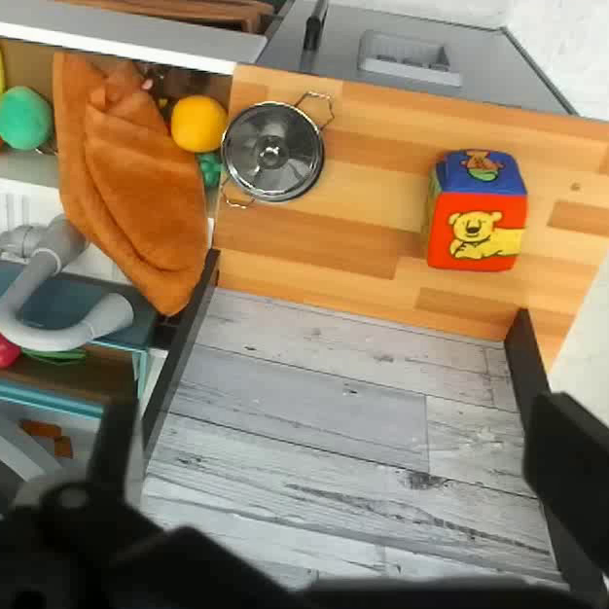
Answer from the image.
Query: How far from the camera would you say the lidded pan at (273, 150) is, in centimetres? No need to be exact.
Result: approximately 70 centimetres
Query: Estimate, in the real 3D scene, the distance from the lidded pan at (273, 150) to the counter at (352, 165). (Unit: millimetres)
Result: approximately 86 millimetres
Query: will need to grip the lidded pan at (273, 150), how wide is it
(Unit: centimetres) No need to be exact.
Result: approximately 10 centimetres
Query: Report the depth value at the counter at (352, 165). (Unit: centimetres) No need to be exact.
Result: approximately 72 centimetres
